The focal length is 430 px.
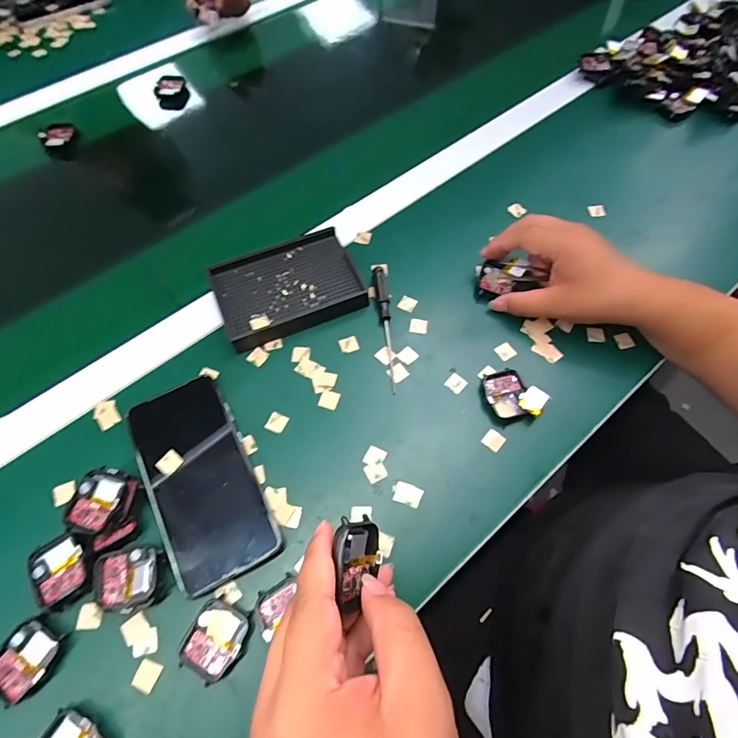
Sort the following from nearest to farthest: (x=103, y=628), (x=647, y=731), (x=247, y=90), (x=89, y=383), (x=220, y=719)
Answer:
(x=647, y=731)
(x=220, y=719)
(x=103, y=628)
(x=89, y=383)
(x=247, y=90)

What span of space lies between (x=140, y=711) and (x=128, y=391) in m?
0.239

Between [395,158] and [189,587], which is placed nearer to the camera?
[189,587]

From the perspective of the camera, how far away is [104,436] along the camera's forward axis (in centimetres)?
36.7

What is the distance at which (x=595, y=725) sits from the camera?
219 mm

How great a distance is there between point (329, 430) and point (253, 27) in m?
0.639

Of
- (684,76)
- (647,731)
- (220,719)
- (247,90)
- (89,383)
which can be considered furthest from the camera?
(247,90)

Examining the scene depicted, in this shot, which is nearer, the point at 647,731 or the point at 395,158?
the point at 647,731

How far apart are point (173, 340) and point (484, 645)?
1.414 feet

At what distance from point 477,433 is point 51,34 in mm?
858

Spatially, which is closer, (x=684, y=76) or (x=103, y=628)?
(x=103, y=628)

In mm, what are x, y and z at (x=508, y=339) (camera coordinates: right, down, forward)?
(133, -28, 412)

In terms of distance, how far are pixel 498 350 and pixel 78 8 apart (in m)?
0.866

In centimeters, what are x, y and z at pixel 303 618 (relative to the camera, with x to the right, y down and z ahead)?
(-2.8, 10.9, 18.9)

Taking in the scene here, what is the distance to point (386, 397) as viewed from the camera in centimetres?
38.6

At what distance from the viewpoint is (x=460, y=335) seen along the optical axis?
42.3cm

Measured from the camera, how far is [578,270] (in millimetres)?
365

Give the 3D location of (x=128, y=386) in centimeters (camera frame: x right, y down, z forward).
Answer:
(-21.6, 1.6, 38.9)

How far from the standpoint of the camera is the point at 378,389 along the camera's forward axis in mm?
388

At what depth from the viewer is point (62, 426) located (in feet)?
1.224

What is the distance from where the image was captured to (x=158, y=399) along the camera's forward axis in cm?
37.0

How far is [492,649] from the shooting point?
438mm

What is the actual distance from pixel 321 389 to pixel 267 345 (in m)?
0.070
